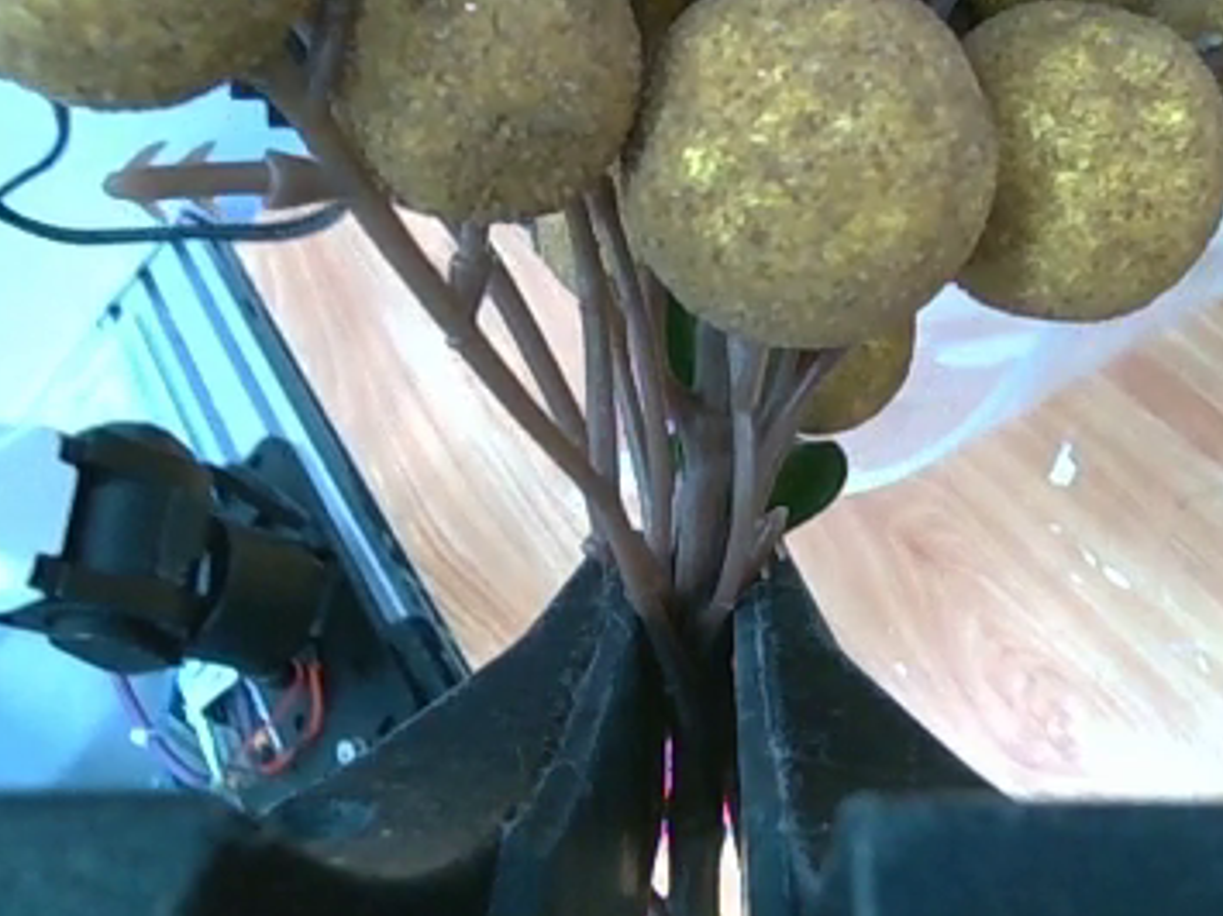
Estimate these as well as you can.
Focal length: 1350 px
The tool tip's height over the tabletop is 11.3 inches.
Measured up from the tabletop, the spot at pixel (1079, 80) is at 12.8 inches.
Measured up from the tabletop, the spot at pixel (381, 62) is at 14.2 inches.
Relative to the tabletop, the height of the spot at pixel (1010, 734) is 0.0 inches.
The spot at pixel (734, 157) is 13.6 inches above the tabletop.
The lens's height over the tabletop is 16.0 inches.
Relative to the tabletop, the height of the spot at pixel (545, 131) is 13.9 inches.
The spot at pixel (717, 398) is 12.5 inches above the tabletop.
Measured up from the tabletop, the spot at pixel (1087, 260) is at 12.5 inches.
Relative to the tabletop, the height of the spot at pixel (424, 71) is 14.1 inches.
